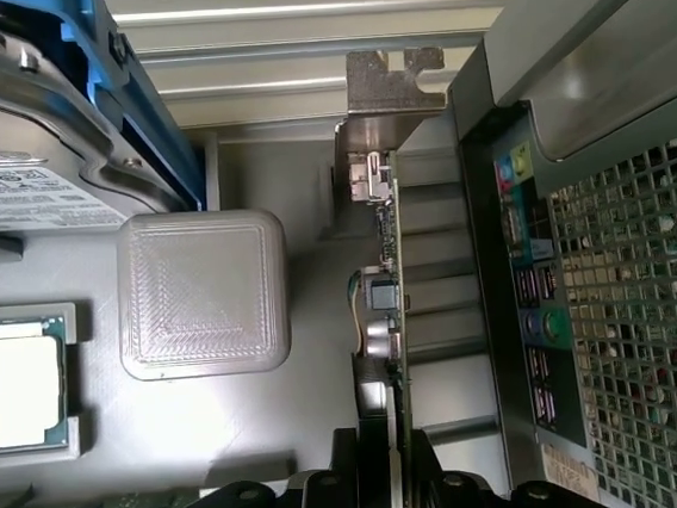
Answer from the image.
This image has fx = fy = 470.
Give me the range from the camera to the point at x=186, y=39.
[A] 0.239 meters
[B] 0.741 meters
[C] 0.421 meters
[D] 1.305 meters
A
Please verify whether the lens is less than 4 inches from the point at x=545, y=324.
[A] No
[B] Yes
A
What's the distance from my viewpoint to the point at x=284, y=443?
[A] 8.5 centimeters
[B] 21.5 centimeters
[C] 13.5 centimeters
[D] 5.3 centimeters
B
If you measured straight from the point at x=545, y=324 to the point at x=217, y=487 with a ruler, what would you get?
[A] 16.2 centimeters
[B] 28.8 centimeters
A
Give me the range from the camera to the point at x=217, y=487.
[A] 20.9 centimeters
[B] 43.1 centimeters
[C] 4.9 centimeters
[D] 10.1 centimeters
A
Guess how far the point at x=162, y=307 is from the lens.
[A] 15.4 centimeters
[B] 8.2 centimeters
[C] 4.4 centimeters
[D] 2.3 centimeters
B
